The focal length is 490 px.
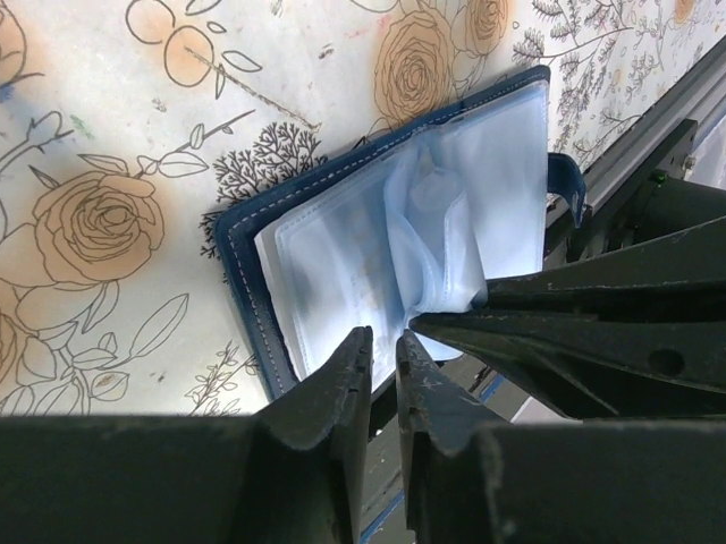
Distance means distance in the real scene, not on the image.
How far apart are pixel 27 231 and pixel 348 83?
0.293 feet

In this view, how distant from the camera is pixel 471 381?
0.277 m

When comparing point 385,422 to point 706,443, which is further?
point 385,422

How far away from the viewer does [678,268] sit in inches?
5.29

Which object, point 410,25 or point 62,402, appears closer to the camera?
point 62,402

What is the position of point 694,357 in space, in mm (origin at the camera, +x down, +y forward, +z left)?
(22, 122, -87)

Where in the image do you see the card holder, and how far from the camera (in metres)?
(394,232), 0.159 metres

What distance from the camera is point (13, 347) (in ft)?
0.351

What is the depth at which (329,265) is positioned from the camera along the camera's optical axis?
0.491ft

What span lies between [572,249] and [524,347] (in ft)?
0.597

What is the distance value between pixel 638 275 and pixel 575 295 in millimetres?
19

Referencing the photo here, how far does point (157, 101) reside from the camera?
0.109 m

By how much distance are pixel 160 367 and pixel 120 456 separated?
109mm

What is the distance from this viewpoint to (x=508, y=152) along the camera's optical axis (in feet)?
0.615

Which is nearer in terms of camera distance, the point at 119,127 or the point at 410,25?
the point at 119,127

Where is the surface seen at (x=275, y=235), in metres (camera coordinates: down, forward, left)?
(-0.010, 0.134, 0.024)

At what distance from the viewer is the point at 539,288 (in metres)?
0.153

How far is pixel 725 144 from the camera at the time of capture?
52.5cm
